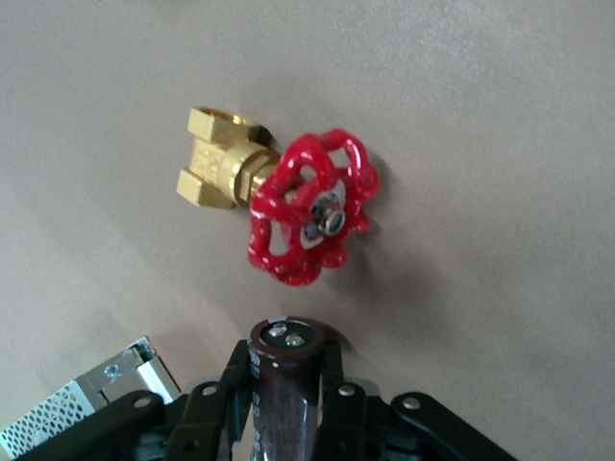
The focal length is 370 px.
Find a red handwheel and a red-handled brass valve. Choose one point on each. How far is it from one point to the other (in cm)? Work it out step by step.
Red handwheel: pixel (317, 210), depth ≈ 10.8 cm
Red-handled brass valve: pixel (232, 172), depth ≈ 12.8 cm
Offset across the image ≈ 3.2 cm
Depth offset = 12.8 − 10.8 = 2.0 cm
Total distance = √(offset across the image² + depth offset²) = √(3.2² + 2.0²) = 3.8 cm
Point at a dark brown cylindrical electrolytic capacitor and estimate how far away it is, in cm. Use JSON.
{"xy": [286, 345], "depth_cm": 14.1}
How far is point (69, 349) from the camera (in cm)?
24.2
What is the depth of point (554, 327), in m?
0.122
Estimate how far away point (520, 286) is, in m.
0.123
